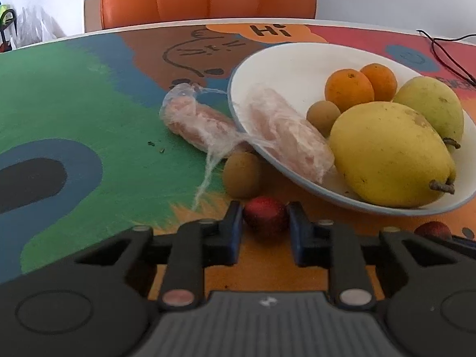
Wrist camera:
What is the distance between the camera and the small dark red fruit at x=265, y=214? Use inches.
5.8 inches.
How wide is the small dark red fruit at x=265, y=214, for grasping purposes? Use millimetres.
23 millimetres.
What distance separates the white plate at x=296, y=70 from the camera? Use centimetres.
26.2 centimetres.
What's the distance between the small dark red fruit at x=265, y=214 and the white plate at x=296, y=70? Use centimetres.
15.3 centimetres.
